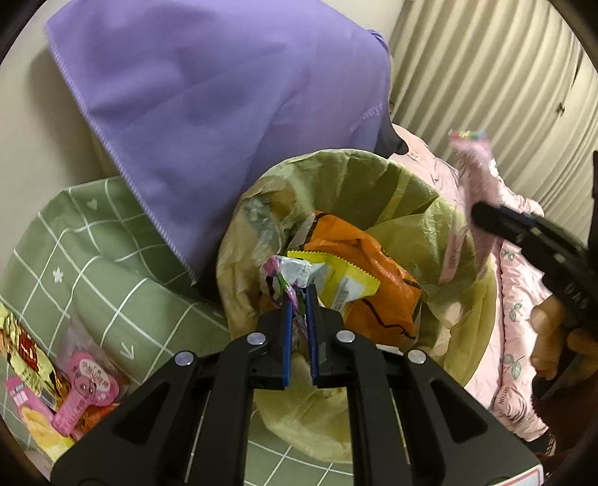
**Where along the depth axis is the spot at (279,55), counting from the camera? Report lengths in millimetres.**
Approximately 155mm.

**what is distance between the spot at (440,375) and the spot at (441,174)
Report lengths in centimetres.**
Just about 140.6cm.

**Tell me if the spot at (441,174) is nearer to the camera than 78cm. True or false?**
false

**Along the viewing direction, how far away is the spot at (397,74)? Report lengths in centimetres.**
Estimated at 129.5cm.

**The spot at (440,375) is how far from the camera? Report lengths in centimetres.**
Maybe 5.2cm.

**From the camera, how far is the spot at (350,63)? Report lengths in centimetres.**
The depth is 29.3cm.

